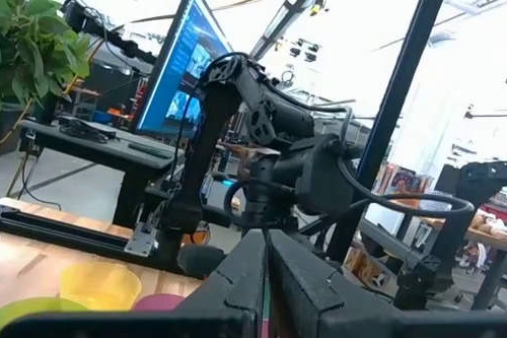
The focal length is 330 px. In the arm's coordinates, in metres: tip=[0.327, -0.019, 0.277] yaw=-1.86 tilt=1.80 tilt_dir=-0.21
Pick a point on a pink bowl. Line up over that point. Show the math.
Pink bowl: pixel (155, 302)
Where the gripper would land: below the picture
Offset right in the picture ≈ -0.070 m
Offset up in the picture ≈ 0.371 m
Picture right, in the arm's axes = (cos(yaw), sin(yaw)) = (cos(-1.86), sin(-1.86)) = (-0.285, -0.958)
Picture up, in the arm's axes = (-sin(yaw), cos(yaw)) = (0.958, -0.285)
Move = offset right × picture right + offset up × picture up = -0.070 × (-0.285, -0.958) + 0.371 × (0.958, -0.285) = (0.375, -0.039) m
Goal = tip + move = (0.327, -0.019) + (0.375, -0.039) = (0.702, -0.058) m
Distance to move = √(0.375² + (-0.039)²) = 0.377 m
Lined up already (within 0.02 m)? 0.377 ≥ 0.02, so no
